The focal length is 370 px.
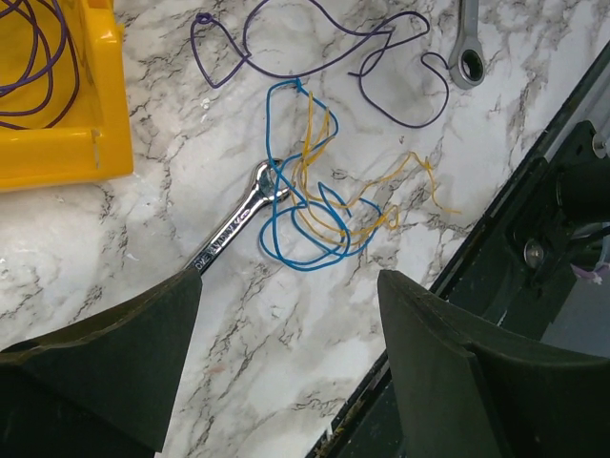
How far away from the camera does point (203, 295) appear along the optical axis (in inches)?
8.86

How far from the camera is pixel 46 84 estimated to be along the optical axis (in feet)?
0.62

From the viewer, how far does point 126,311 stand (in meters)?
0.10

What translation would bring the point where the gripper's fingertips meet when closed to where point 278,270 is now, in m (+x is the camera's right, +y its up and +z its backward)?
(-0.013, -0.006, -0.099)

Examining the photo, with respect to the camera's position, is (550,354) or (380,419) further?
(380,419)

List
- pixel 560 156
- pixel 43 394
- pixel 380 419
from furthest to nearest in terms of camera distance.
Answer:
1. pixel 560 156
2. pixel 380 419
3. pixel 43 394

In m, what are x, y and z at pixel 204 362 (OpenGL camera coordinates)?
(-0.062, -0.077, -0.223)

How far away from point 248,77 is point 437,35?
190 millimetres

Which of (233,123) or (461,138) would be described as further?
(461,138)

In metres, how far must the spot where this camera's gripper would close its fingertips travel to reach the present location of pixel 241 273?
0.09

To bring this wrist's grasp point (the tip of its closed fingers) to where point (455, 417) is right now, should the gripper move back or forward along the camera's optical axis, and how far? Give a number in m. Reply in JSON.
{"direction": "back", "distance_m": 0.070}

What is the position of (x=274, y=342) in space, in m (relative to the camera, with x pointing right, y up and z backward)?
(-0.021, -0.071, -0.244)

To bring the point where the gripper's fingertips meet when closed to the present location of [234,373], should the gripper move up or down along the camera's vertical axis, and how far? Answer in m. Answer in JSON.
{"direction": "down", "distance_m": 0.068}

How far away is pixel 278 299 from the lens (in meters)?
0.25

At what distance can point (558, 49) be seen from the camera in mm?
415

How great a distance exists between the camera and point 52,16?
0.18 m

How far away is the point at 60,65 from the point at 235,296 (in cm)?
15.8

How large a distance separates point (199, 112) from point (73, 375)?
19.1cm

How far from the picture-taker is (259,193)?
241 mm

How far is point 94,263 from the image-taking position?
0.654ft

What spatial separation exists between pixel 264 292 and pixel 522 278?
0.27 m

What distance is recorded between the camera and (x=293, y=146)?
0.26 meters

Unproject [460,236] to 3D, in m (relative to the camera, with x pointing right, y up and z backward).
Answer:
(0.135, -0.002, -0.329)

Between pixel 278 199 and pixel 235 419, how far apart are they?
0.462ft

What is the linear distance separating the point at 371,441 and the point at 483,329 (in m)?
0.23

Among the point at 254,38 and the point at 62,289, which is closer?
the point at 62,289

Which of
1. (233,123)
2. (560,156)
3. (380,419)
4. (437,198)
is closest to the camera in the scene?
(233,123)
